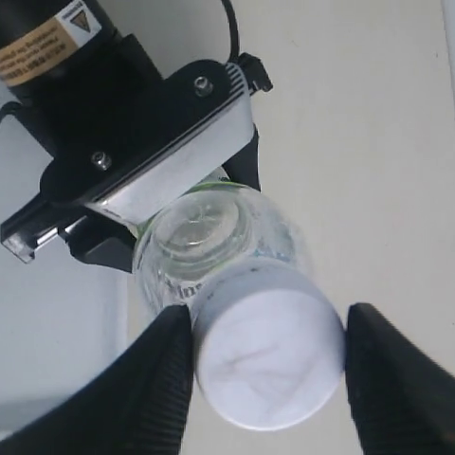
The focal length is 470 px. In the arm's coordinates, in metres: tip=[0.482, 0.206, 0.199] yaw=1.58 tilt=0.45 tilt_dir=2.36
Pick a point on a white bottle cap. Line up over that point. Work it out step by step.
White bottle cap: pixel (270, 336)
Going straight down, the gripper lands at: (155, 242)
Error right in the image ≈ -0.006 m, after correcting for the viewing angle (in raw pixels, the point is right of the landing spot)
Error up in the image ≈ 0.006 m, after correcting for the viewing angle (in raw pixels, the point is below the landing spot)
Image right, in the arm's axes = (cos(yaw), sin(yaw)) = (cos(1.58), sin(1.58)) = (-0.009, 1.000)
Image up, in the arm's axes = (-sin(yaw), cos(yaw)) = (-1.000, -0.009)
Move = error right * image right + error up * image up = -0.006 * (-0.009, 1.000) + 0.006 * (-1.000, -0.009) = (-0.006, -0.006) m
Goal = tip + move = (0.482, 0.206) + (-0.006, -0.006) = (0.476, 0.200) m
Length of the move = sqrt((-0.006)^2 + (-0.006)^2) = 0.008 m
Lined up before the move (within 0.02 m)? 0.008 < 0.02, so yes
